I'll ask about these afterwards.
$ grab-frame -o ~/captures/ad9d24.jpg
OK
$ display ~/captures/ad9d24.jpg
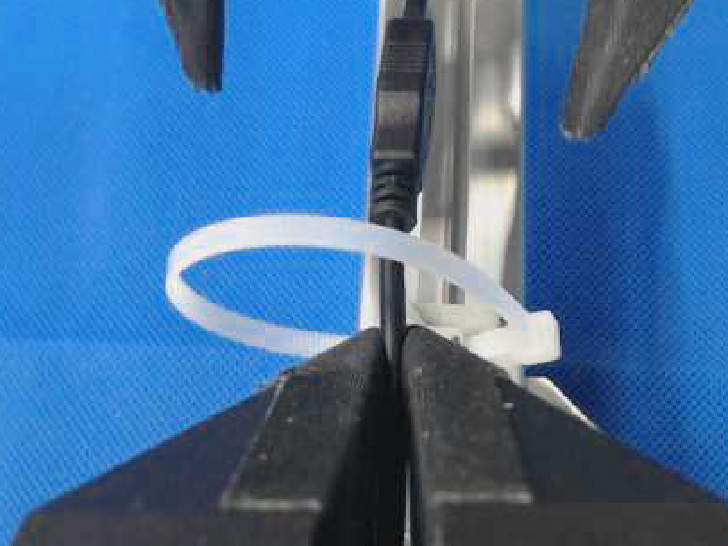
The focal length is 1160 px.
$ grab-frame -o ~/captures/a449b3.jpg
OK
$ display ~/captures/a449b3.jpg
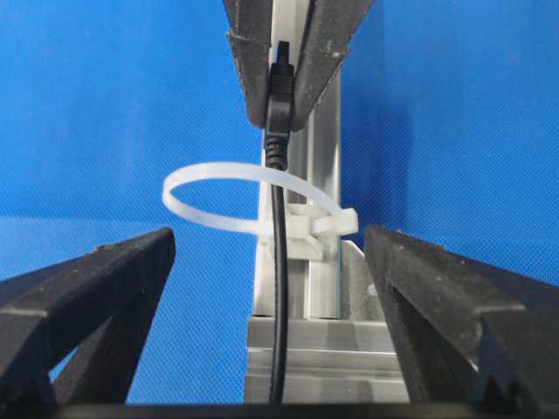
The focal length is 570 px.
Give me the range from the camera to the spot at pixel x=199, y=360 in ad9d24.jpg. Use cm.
Around 23.7cm
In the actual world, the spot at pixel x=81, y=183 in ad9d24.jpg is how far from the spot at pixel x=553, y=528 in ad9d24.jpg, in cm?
Around 19.9cm
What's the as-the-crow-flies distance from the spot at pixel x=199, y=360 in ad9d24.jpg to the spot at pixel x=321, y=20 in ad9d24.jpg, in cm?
Around 8.9cm
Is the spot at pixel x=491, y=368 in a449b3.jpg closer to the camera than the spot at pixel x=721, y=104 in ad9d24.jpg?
Yes
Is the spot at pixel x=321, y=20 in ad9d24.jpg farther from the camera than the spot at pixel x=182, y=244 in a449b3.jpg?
Yes
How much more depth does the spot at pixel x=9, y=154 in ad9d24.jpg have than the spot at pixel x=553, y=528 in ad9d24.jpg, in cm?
Around 18.6cm
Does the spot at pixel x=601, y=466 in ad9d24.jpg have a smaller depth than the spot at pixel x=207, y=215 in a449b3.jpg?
Yes
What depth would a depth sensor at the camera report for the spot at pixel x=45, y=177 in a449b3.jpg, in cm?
Around 24.7cm
